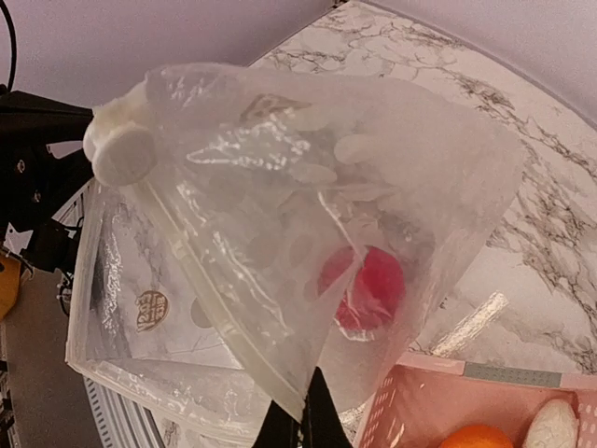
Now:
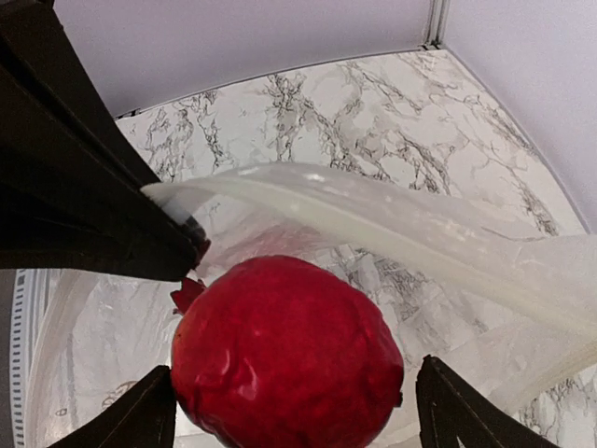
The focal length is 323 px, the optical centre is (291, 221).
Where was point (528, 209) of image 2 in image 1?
[470, 92]
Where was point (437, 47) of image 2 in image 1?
[344, 1]
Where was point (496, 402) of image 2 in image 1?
[508, 269]
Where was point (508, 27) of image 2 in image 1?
out of view
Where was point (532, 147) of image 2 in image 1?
[455, 41]
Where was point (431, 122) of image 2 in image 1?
[356, 64]
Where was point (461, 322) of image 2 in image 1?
[442, 211]
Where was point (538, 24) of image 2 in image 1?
out of view
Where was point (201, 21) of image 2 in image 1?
[140, 77]
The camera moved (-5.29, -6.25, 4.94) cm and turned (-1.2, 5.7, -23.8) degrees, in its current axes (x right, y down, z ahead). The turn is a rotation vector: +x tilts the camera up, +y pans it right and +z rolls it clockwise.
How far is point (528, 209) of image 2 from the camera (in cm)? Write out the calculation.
In image 1: (470, 92)
Lens distortion: too large to triangulate
Estimated depth ≈ 34.7 cm
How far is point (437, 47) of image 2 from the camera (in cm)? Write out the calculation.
In image 1: (344, 1)
Lens distortion: too large to triangulate
Estimated depth ≈ 57.1 cm
